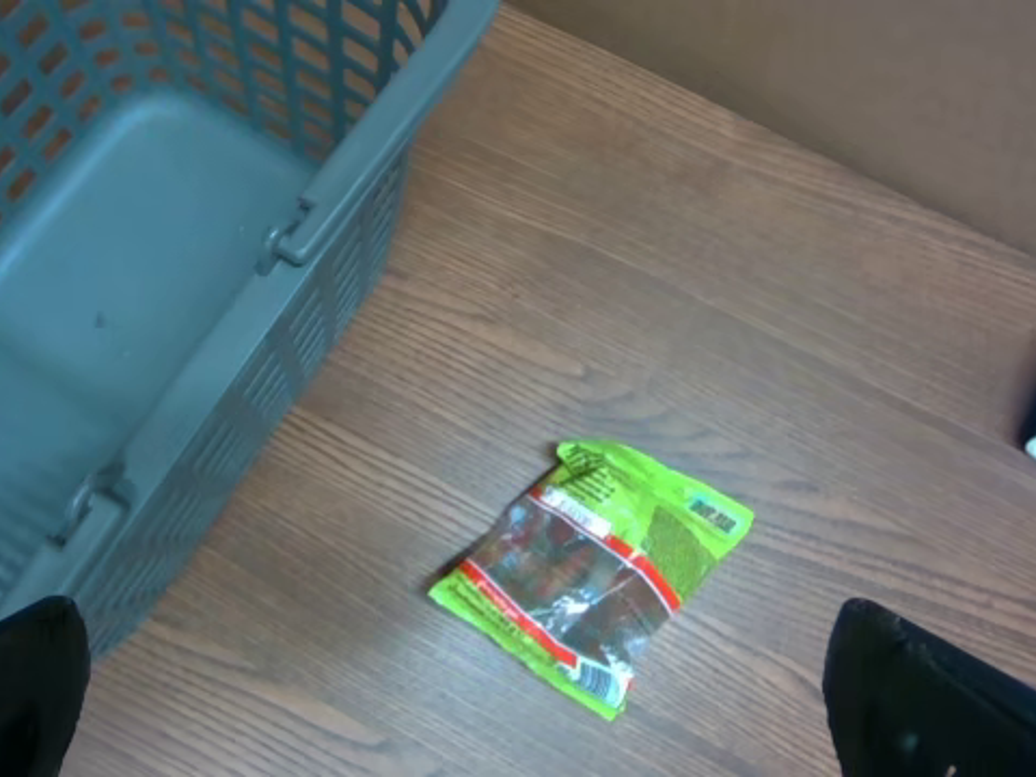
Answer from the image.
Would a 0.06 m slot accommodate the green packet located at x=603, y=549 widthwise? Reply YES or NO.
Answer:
NO
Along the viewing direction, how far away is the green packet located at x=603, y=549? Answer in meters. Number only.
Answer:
0.443
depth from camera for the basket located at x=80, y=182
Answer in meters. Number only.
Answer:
0.507
